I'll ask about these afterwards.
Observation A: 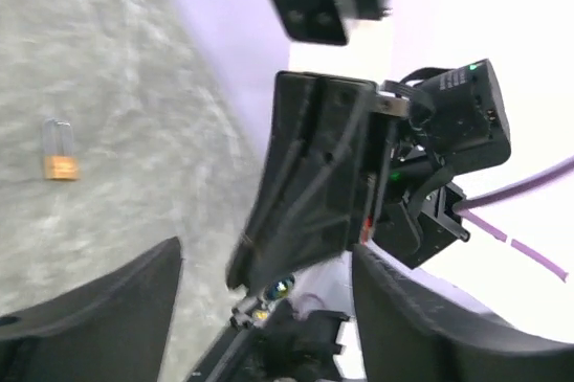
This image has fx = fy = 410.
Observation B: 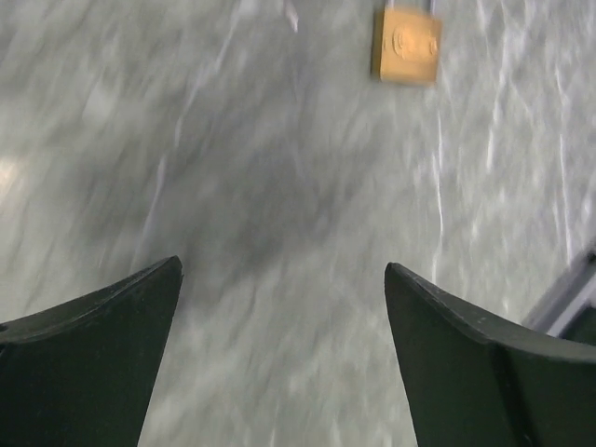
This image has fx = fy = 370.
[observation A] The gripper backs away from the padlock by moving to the right.
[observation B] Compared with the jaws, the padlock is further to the right in the image.
